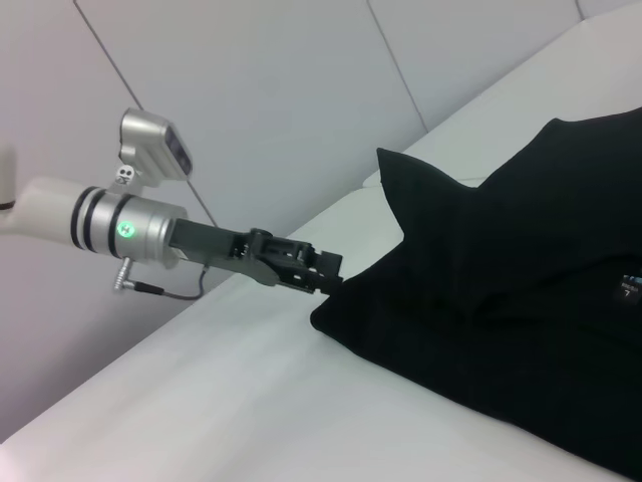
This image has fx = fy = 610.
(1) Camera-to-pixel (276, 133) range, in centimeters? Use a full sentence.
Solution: The camera sees pixel (276, 133) at a depth of 94.1 cm.
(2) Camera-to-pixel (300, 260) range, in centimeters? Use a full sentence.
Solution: The camera sees pixel (300, 260) at a depth of 52.7 cm.
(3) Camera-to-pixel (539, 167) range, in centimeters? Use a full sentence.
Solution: The camera sees pixel (539, 167) at a depth of 63.7 cm.
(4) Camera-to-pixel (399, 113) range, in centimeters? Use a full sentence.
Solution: The camera sees pixel (399, 113) at a depth of 103.2 cm.
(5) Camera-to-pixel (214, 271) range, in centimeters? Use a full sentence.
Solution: The camera sees pixel (214, 271) at a depth of 90.9 cm.
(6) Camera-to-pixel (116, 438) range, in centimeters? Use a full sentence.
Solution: The camera sees pixel (116, 438) at a depth of 59.2 cm.
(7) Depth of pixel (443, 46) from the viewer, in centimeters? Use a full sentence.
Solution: Measured from the camera, pixel (443, 46) is 105.6 cm away.
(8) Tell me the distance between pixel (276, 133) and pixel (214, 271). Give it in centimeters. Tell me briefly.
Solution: Straight-line distance, pixel (276, 133) to pixel (214, 271): 23.4 cm.
